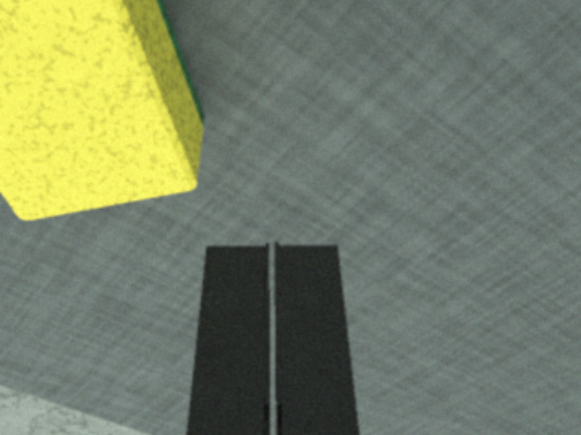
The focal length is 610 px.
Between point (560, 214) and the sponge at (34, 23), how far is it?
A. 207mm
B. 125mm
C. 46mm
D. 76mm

A

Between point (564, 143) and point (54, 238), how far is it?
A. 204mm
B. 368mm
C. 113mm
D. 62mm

A

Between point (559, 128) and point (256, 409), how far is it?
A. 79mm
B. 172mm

B

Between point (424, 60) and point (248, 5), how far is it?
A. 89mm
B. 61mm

B

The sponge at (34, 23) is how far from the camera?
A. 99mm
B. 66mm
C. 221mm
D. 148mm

D

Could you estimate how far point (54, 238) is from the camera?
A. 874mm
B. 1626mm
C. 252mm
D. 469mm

C

